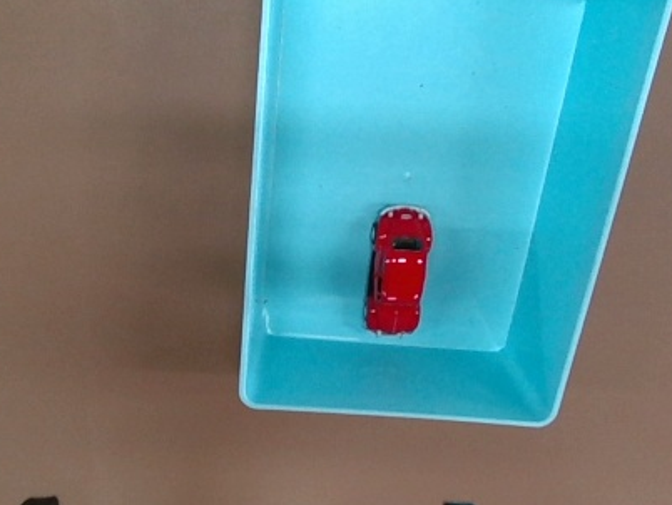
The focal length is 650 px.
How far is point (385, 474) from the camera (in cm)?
63.2
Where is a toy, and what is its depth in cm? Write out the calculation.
Pixel: (402, 234)
Edge pixels: (393, 333), (404, 206)
Apparent size = sqrt((404 - 393)**2 + (333 - 206)**2) = 127 px
Physical size ~ 10.4 cm
Depth = focal length * physical size / apparent size = 650 * 10.4 / 127 = 53.2 cm
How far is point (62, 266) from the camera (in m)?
0.54
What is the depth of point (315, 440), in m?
0.61
